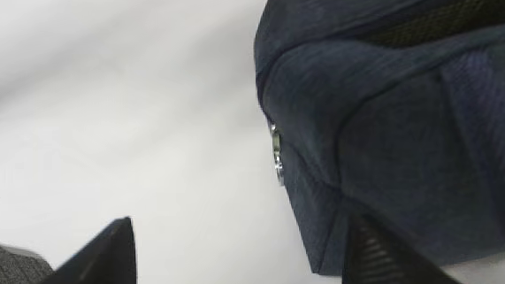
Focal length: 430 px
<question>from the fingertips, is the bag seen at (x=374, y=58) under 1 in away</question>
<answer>No</answer>
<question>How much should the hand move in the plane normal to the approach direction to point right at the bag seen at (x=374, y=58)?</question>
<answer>2.1 in right, 1.5 in up</answer>
